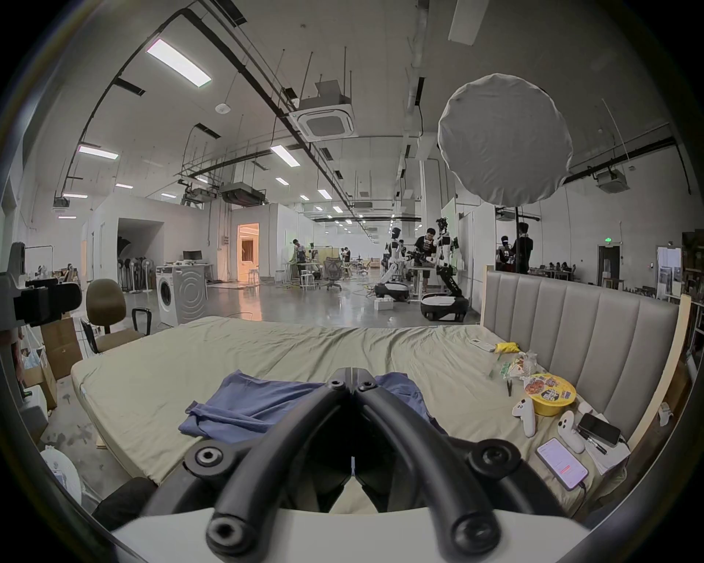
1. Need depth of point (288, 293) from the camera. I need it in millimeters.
Estimated at 5330mm.
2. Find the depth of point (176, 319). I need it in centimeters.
I'd say 206.5cm.
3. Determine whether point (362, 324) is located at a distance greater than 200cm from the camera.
Yes.
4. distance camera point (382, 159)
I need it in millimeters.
Estimated at 7150mm.
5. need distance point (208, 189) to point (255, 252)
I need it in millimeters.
Estimated: 3196mm.
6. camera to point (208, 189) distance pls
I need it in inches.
243.2in or so.
